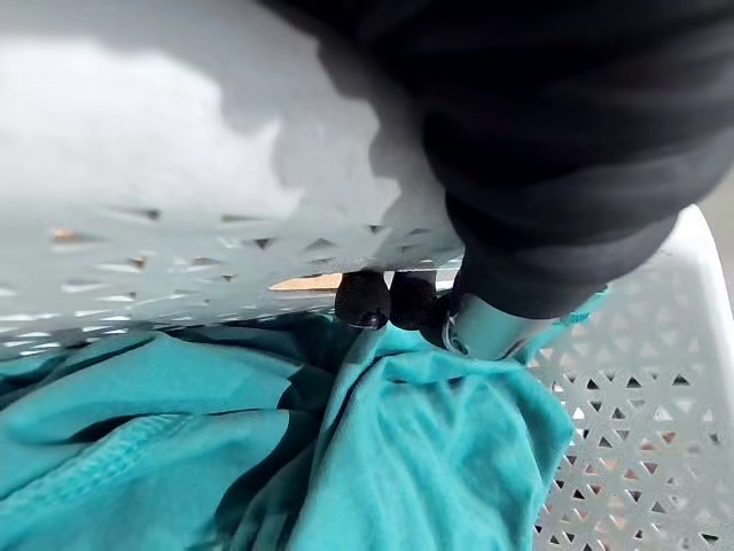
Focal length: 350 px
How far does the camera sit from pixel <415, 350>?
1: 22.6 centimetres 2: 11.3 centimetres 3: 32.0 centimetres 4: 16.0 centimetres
4
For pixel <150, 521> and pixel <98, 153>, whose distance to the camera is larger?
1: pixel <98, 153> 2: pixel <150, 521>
2
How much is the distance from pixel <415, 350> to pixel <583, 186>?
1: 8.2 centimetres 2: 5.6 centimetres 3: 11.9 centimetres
3
